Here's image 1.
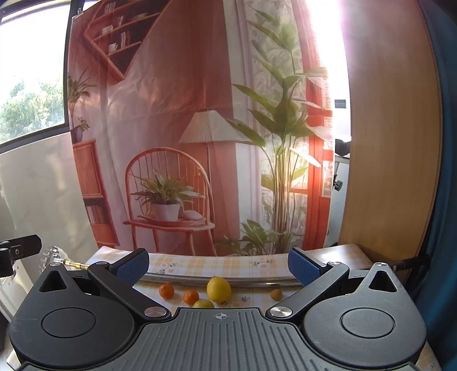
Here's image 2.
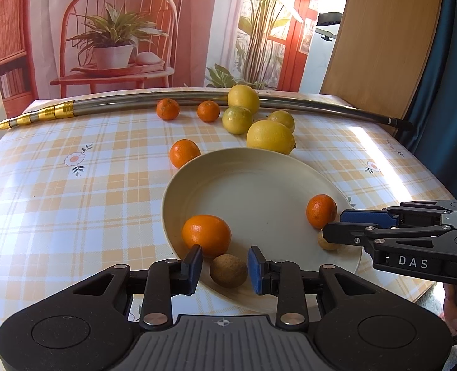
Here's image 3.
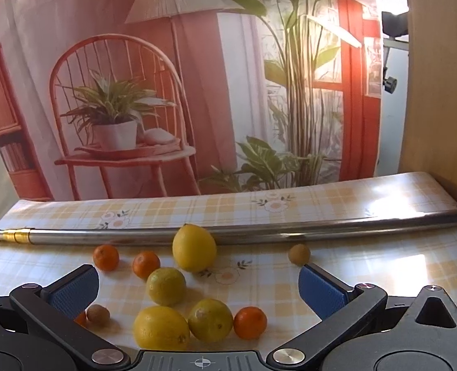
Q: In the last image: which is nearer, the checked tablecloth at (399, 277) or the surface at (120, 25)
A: the checked tablecloth at (399, 277)
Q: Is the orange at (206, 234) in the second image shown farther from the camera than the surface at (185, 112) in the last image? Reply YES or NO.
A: NO
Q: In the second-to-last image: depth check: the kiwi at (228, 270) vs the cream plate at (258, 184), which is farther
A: the cream plate
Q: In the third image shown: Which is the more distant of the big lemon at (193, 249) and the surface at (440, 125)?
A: the surface at (440, 125)
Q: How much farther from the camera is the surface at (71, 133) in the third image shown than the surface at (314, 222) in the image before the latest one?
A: 60.3cm
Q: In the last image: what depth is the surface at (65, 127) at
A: roughly 81.4cm
